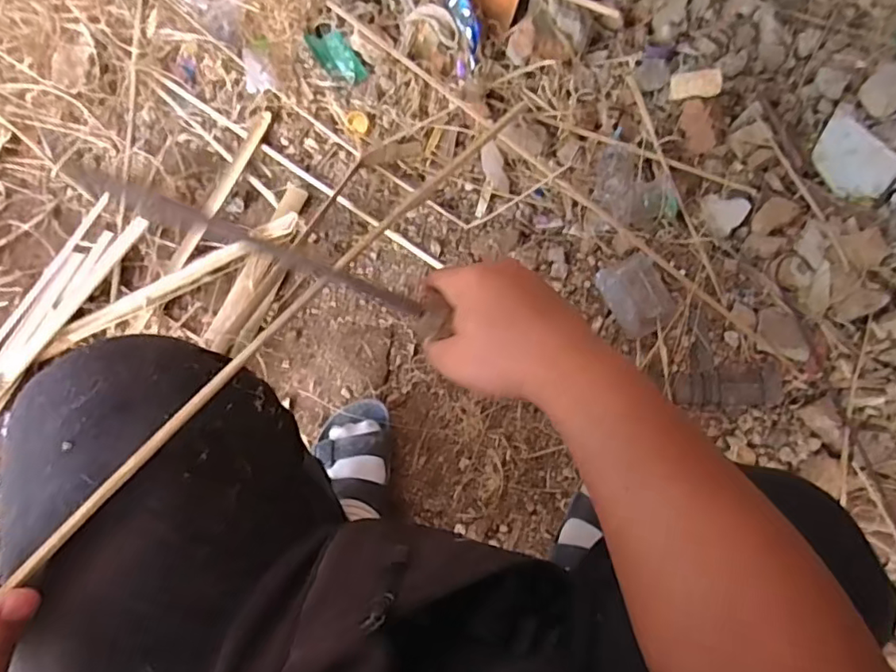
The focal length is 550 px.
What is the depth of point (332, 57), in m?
0.921
